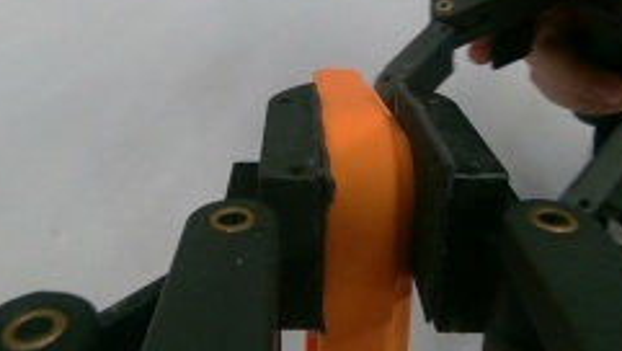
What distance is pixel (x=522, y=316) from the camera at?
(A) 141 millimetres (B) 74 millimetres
(B) 74 millimetres
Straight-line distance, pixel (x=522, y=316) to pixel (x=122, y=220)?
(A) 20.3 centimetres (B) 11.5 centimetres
(A) 20.3 centimetres
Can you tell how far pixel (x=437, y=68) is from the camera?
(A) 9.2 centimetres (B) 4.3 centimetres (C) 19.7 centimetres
(C) 19.7 centimetres
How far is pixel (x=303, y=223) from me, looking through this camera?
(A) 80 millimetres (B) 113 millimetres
(A) 80 millimetres
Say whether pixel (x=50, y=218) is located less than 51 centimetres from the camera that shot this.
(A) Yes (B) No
(A) Yes
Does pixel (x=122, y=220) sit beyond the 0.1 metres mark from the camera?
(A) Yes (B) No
(A) Yes
